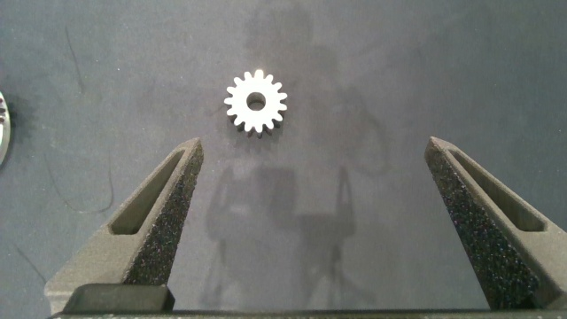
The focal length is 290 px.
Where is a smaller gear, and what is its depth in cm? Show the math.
Pixel: (254, 116)
Edges: (235, 85), (279, 122)
Apparent size = sqrt((279 - 235)^2 + (122 - 85)^2) = 57 px
True size: about 4.5 cm
Distance from the camera = focal length * true size / apparent size = 290 * 4.5 / 57 = 22.9 cm
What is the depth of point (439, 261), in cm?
27.4
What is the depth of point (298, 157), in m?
0.26
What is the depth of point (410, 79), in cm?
27.8
